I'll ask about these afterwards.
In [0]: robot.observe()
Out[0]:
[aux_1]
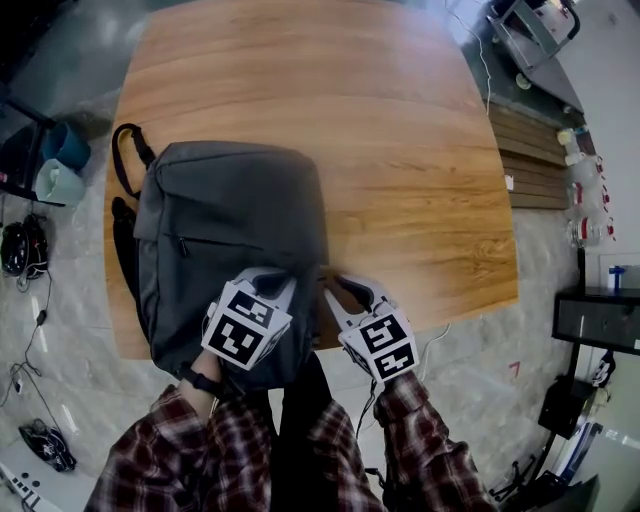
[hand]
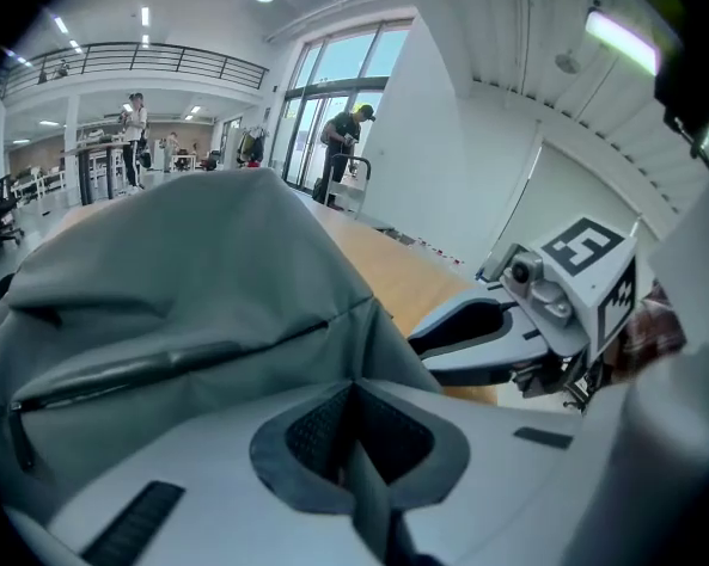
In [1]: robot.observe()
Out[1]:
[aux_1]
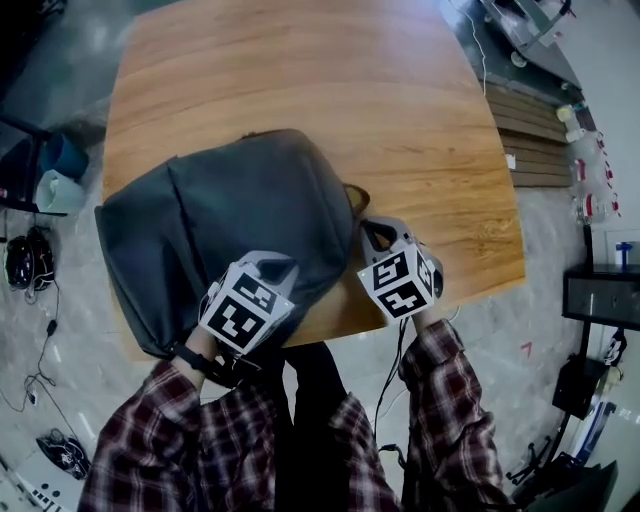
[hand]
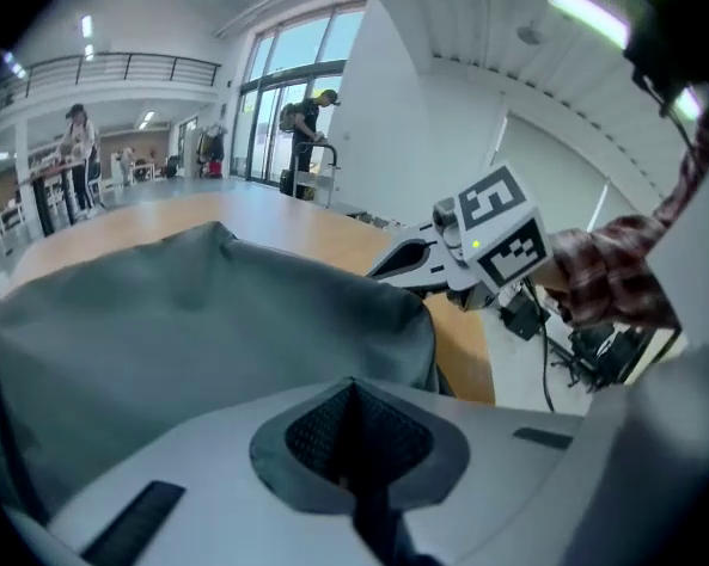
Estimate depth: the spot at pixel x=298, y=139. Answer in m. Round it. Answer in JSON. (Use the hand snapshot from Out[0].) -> {"answer_m": 3.7}
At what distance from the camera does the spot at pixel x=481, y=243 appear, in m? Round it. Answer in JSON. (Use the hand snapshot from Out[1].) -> {"answer_m": 0.1}
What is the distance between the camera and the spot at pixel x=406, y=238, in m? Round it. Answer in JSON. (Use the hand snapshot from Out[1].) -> {"answer_m": 0.2}
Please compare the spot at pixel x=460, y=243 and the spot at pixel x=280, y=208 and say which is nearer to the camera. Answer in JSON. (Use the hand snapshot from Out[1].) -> {"answer": "spot at pixel x=460, y=243"}
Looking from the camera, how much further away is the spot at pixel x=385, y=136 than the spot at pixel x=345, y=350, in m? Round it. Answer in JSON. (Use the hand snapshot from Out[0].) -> {"answer_m": 2.3}
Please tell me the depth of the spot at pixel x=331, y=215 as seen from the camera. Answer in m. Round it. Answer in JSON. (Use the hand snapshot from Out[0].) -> {"answer_m": 0.7}
